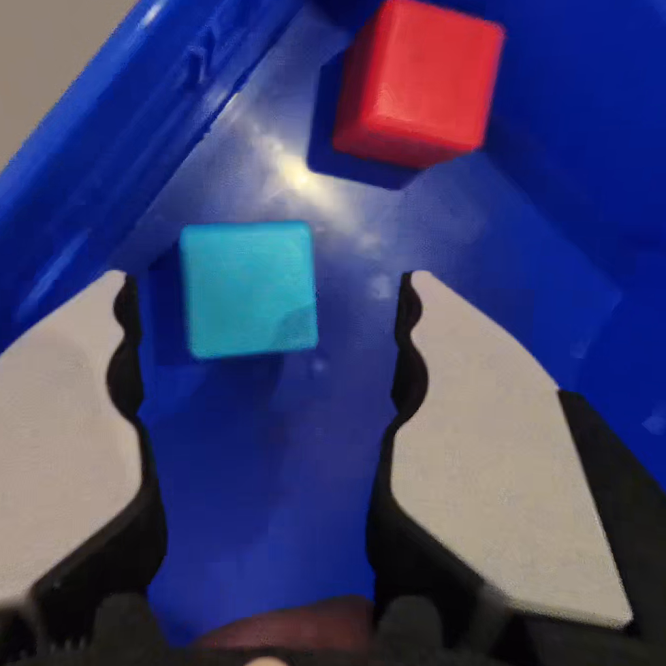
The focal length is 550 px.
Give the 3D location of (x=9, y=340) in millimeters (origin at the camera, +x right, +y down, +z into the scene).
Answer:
(-93, 2, 148)

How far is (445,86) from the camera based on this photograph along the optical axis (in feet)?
0.591

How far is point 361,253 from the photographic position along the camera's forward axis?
0.224m

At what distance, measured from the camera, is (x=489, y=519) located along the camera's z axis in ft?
0.239

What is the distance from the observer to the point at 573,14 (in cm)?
17.8

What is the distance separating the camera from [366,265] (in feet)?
0.740

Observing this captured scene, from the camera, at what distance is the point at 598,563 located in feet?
0.227

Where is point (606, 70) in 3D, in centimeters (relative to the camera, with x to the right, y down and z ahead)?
(8.9, -8.8, 19.2)

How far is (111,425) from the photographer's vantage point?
0.261ft

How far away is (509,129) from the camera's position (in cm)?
23.6

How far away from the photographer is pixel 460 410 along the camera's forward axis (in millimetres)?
89
